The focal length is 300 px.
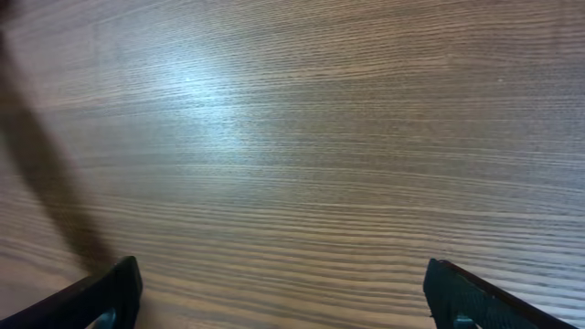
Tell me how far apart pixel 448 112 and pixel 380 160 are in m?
0.069

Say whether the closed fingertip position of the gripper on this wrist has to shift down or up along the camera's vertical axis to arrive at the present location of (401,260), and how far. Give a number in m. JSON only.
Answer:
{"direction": "down", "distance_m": 0.055}

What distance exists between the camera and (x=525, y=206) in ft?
0.778

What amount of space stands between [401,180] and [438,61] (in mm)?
106

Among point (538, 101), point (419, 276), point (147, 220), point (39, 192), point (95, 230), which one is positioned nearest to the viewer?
point (538, 101)

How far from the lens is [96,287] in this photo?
72 mm

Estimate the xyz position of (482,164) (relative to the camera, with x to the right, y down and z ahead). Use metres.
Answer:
(0.160, 0.000, 0.245)

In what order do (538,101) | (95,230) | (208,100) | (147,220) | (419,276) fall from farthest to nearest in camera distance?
1. (95,230)
2. (147,220)
3. (208,100)
4. (419,276)
5. (538,101)

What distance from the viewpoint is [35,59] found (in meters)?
0.416

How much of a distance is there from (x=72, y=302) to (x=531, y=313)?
98 mm

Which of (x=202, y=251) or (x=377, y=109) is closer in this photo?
(x=377, y=109)

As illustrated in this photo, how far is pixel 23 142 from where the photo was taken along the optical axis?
0.440 meters

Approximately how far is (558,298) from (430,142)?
6.19 inches

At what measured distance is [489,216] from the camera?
0.808ft

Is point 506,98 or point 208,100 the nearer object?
point 506,98

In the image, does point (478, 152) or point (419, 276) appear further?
point (419, 276)

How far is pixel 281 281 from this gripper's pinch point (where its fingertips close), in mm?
239

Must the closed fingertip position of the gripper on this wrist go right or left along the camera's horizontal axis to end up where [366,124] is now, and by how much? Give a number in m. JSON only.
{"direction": "right", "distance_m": 0.071}

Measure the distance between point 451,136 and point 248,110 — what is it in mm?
194

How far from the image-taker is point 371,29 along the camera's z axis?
0.869 feet

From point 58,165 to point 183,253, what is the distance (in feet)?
0.770

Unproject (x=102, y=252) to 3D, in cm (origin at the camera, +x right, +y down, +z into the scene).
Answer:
(-25.6, 12.2, 40.4)

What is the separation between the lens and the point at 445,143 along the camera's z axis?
0.253 metres

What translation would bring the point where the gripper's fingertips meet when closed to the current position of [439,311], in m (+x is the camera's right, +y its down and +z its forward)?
(0.045, 0.009, -0.007)

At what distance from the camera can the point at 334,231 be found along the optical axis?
292mm

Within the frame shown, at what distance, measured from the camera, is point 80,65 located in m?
0.387

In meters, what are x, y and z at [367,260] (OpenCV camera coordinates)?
(0.075, 0.092, 0.283)
